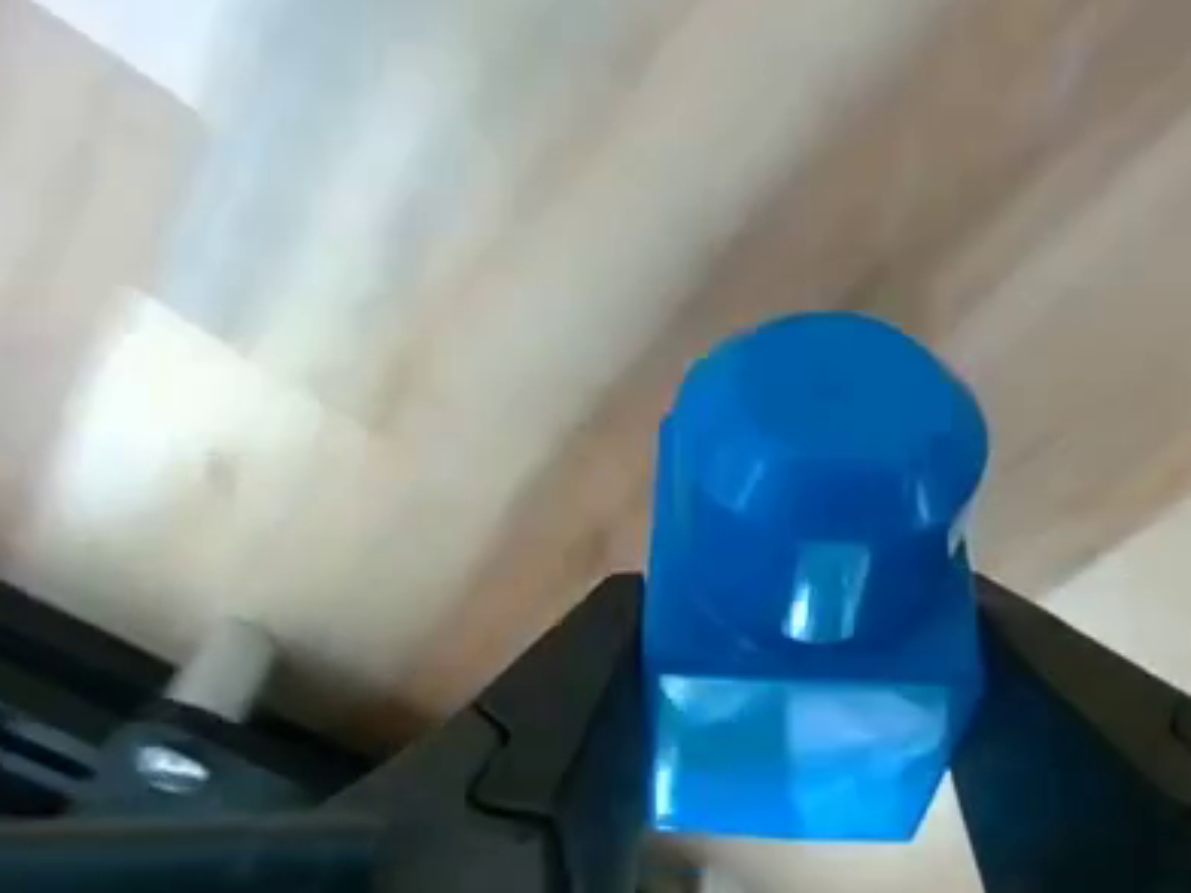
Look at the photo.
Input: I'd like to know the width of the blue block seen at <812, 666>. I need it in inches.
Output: 1.2
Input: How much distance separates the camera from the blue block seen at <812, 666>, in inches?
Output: 3.4
